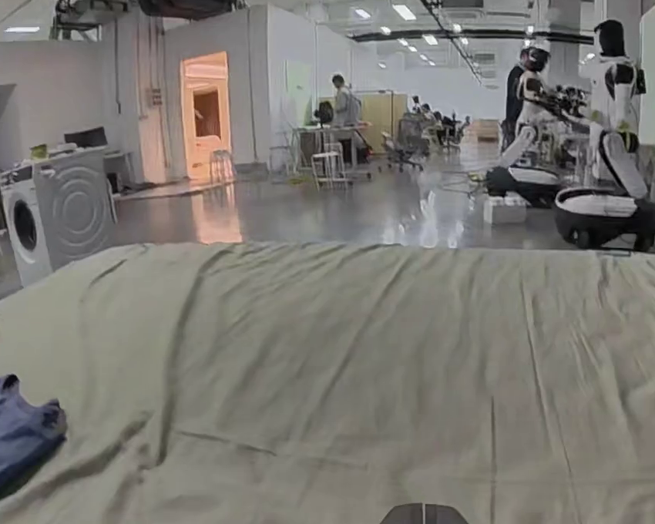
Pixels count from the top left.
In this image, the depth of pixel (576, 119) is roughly 2.282 m.
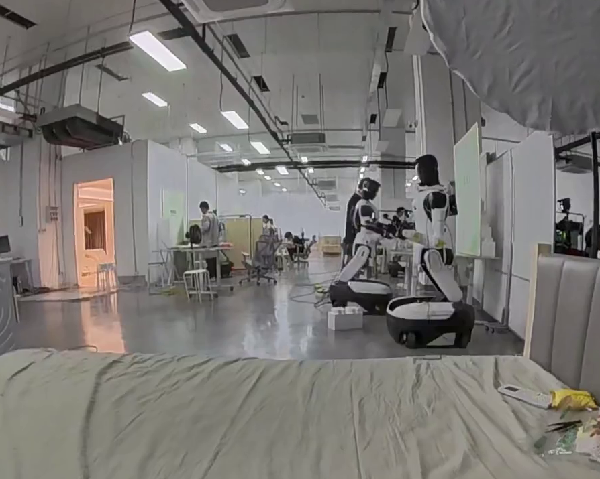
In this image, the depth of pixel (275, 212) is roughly 7.925 m.
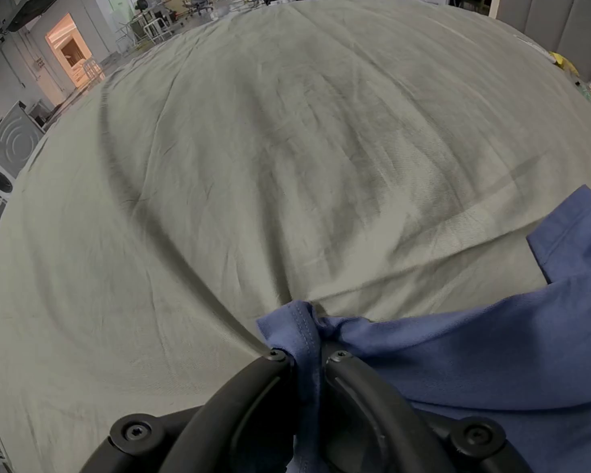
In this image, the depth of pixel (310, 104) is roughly 0.150 m.
